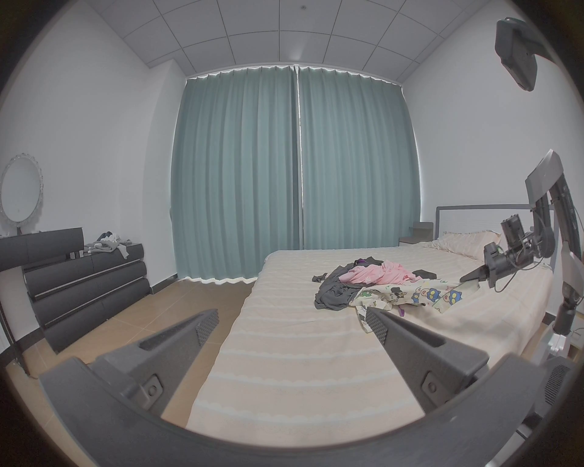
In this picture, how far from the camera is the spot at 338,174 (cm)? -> Approximately 173.3cm
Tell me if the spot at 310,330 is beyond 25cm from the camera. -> Yep
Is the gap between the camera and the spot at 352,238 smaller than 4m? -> Yep
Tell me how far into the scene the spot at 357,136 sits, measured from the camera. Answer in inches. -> Approximately 66.6in
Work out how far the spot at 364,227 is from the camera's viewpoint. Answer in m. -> Approximately 1.806m
